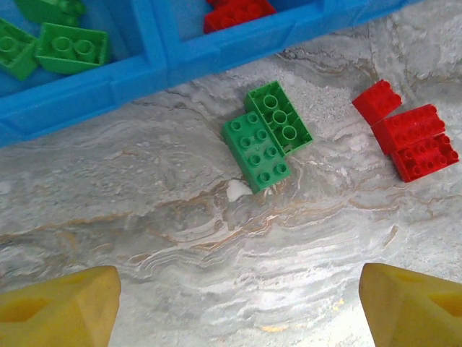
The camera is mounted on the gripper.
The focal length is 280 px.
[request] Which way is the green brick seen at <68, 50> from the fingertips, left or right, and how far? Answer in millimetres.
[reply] Just about 133 mm to the left.
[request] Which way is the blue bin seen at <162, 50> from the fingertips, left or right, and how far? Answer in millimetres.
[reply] Just about 52 mm to the left.
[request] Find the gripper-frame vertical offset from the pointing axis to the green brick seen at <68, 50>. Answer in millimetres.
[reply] The gripper should go 64 mm up.
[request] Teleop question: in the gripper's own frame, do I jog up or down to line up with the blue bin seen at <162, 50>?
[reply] It's up.
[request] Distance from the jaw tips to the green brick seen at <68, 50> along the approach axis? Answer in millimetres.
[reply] 169 mm more.
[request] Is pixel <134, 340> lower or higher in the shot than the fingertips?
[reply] Pixel <134, 340> is lower in the shot.
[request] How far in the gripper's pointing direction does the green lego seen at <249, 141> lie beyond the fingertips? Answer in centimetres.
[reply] About 15.3 cm, forward only.
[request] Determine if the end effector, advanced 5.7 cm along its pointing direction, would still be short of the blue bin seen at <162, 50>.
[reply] yes
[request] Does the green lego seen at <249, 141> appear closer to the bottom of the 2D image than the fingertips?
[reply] No.
